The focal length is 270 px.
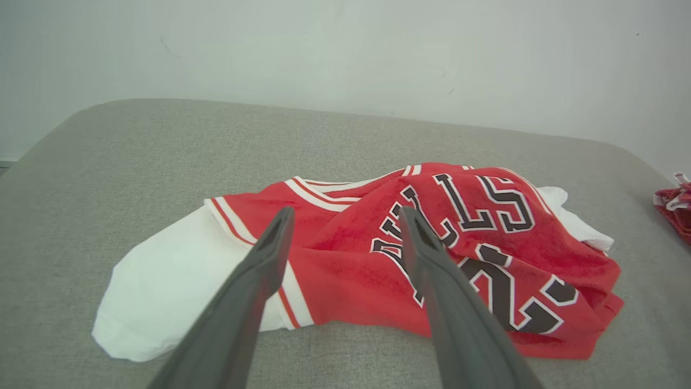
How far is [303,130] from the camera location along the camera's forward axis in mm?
356

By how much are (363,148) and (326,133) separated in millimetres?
56

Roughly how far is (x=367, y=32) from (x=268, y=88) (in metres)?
0.221

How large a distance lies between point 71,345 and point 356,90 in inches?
21.37

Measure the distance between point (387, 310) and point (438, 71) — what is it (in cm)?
51.8

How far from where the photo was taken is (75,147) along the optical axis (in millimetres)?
286

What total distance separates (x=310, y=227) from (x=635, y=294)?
332 millimetres

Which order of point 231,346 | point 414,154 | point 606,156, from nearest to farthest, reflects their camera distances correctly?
point 231,346, point 414,154, point 606,156

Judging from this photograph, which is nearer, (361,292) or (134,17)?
(361,292)

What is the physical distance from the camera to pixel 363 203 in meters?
0.217

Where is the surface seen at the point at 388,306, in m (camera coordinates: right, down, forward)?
(0.031, 0.081, 0.179)

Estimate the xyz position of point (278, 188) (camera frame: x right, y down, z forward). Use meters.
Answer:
(-0.062, 0.002, 0.252)

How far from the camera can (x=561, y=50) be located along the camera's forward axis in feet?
1.756

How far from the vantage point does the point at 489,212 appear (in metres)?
0.201

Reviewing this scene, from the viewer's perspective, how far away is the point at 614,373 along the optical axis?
0.652 feet

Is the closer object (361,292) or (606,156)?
(361,292)

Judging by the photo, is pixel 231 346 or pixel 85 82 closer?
pixel 231 346

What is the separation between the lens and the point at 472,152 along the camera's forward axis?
379 millimetres

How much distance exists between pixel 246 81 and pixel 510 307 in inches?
21.54

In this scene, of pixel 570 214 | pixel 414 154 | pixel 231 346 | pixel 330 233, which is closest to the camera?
pixel 231 346

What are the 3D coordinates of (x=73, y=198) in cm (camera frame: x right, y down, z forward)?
(-24.9, 1.0, 23.2)

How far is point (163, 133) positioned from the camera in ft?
1.024

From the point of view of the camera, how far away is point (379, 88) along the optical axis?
56.0 cm
